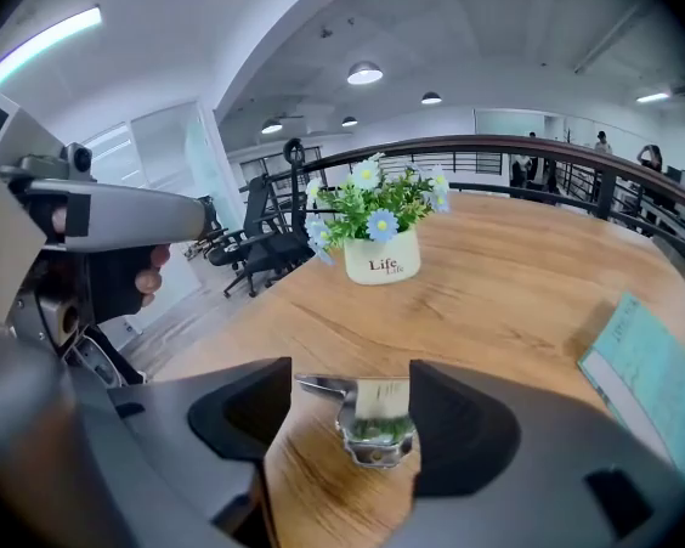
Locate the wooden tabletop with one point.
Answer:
[521,282]

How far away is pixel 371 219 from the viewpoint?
0.615ft

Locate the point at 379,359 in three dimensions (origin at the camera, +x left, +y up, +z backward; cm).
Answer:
(-3.9, -9.0, -18.2)

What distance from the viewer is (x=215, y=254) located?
146.2 centimetres

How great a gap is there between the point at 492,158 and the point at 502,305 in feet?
18.172

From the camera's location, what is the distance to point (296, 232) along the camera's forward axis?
1265mm

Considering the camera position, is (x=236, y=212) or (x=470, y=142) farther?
(x=236, y=212)

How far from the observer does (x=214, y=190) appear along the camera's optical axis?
7.944 ft

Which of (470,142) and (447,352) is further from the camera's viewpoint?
(470,142)

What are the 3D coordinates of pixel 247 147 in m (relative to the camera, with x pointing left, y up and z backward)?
(2.449, 3.238, -3.847)

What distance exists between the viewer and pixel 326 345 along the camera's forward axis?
21.1 centimetres

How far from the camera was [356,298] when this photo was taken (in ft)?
0.878

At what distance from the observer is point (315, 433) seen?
0.431 ft

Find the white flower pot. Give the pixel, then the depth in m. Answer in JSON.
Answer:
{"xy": [381, 258], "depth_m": 0.253}

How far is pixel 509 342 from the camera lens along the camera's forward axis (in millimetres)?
152

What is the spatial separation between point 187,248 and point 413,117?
6.580m

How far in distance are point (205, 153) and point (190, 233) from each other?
314.6 cm

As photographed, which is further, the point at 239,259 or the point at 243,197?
the point at 243,197

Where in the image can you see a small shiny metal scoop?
[373,433]

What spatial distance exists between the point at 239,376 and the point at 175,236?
79mm
